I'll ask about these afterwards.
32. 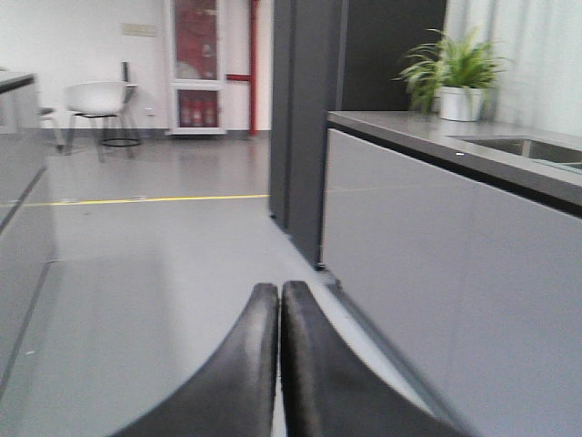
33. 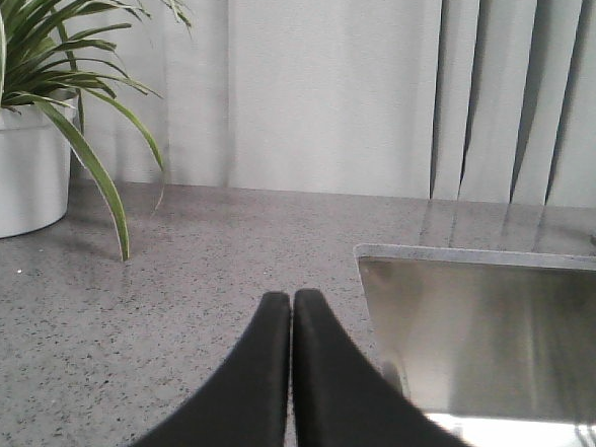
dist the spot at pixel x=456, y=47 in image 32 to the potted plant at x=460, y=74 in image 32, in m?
About 0.13 metres
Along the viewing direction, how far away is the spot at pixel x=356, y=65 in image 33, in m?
About 0.65 metres
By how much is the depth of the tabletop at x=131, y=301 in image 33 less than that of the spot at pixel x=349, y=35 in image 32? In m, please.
1.62 metres
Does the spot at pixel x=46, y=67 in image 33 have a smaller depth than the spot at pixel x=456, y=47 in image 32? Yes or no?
Yes
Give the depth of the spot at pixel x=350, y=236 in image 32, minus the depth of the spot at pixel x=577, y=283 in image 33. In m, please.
1.36 metres
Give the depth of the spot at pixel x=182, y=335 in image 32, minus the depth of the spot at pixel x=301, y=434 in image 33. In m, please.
1.64 metres
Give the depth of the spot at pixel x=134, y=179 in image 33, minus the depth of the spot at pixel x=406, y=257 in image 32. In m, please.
-0.79 metres
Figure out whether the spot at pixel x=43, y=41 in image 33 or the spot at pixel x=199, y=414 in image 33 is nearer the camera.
The spot at pixel x=199, y=414 in image 33
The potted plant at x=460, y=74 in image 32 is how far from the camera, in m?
About 1.83 metres
